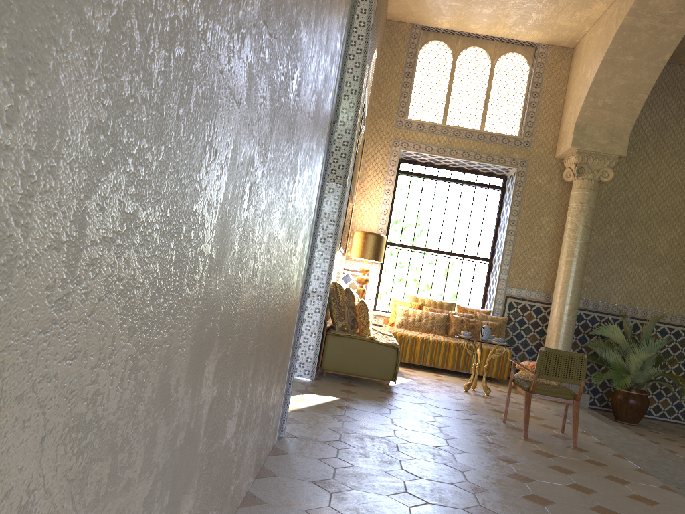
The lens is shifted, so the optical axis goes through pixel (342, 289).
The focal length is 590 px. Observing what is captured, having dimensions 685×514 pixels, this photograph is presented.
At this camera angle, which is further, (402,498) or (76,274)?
(402,498)

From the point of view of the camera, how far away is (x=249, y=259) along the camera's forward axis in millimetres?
2905

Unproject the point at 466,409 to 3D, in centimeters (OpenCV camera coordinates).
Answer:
(190, 182, 906)

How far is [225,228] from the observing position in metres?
2.35

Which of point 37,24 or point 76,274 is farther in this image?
point 76,274

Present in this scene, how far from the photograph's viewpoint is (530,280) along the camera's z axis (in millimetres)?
14092

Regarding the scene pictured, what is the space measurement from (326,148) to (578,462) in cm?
458

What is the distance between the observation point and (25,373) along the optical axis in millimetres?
1082

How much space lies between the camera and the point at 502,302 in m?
14.1

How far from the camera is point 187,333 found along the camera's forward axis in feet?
6.79

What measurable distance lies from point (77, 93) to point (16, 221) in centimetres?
28

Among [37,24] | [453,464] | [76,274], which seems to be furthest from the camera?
[453,464]

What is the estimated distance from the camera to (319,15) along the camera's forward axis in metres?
3.82

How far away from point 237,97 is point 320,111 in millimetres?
2621

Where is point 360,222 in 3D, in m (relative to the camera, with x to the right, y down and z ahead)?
(0.43, -1.62, 14.23)

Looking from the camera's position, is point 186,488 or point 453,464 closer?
point 186,488

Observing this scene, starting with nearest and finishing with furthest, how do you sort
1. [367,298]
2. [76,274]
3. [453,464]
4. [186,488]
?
[76,274] < [186,488] < [453,464] < [367,298]

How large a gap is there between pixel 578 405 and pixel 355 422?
3.12 m

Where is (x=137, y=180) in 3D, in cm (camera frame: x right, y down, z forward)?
(-49, -26, 143)

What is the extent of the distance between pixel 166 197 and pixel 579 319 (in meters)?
13.9

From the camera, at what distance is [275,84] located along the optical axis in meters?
2.82

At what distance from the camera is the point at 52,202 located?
1.07 m

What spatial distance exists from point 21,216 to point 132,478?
3.38 ft
